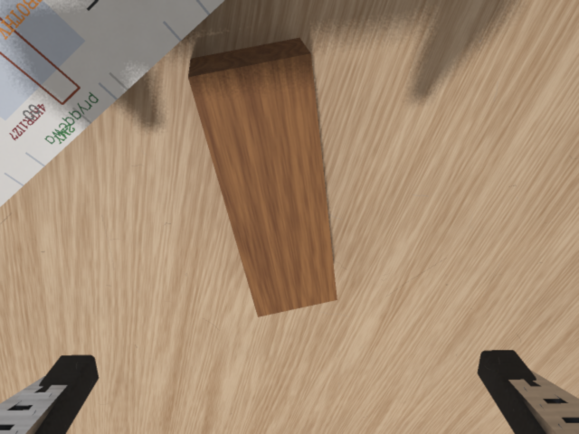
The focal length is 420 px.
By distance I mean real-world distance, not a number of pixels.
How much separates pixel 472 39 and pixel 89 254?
0.17 metres

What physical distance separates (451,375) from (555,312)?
0.08m

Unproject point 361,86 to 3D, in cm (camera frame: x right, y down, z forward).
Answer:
(2.6, -4.8, 15.2)

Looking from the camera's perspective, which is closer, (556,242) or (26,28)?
(26,28)

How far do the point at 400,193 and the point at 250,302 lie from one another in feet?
0.30

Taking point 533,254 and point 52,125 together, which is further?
point 533,254

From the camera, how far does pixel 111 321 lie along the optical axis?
203mm

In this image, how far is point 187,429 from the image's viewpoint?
270 mm

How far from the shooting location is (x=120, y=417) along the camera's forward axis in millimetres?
251

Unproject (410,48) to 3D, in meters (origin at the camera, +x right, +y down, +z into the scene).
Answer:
(0.042, -0.059, 0.146)

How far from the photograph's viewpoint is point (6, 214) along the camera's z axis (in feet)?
0.53

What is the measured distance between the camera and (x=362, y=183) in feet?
0.58

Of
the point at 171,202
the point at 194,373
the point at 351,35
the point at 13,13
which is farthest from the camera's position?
the point at 194,373

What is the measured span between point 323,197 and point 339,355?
131 millimetres

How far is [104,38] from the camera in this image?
114 millimetres

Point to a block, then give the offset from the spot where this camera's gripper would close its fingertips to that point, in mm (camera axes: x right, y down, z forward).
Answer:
(270, 169), offset (-6, -50, 49)

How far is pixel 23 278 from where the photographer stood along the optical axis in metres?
0.18

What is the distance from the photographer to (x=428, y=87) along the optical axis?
0.16 metres
